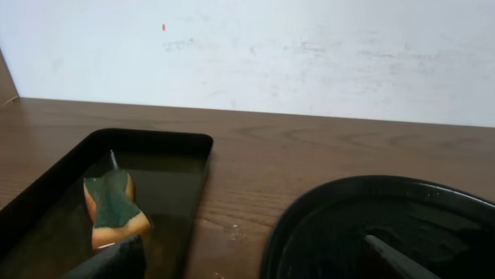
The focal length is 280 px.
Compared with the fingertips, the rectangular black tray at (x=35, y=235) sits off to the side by 23.0cm to the left.
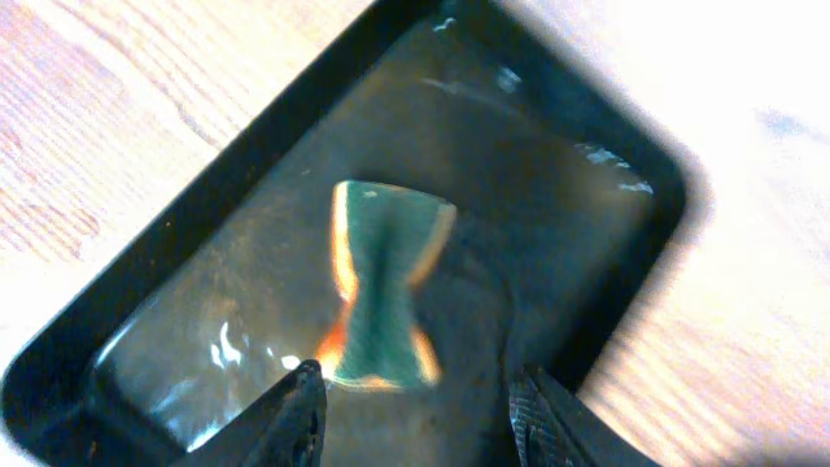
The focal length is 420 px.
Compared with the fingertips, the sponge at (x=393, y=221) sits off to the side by 1.1cm to the left.
